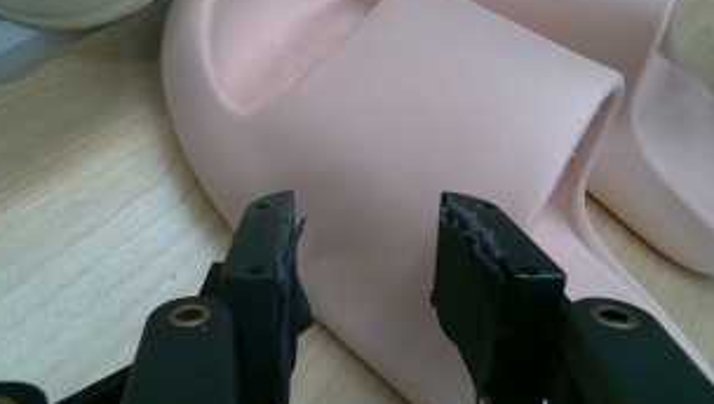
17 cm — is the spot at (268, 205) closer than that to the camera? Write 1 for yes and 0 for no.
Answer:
1
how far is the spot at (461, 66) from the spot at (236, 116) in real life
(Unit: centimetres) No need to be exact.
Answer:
approximately 6 cm
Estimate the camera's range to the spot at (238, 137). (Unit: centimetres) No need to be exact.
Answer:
approximately 14 cm
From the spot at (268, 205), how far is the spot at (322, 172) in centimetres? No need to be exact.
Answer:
approximately 4 cm
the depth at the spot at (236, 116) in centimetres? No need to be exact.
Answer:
approximately 15 cm
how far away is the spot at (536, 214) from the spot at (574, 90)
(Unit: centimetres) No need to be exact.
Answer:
approximately 4 cm
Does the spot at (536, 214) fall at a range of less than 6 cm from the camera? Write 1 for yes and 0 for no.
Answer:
0
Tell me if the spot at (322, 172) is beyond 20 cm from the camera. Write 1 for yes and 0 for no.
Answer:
0
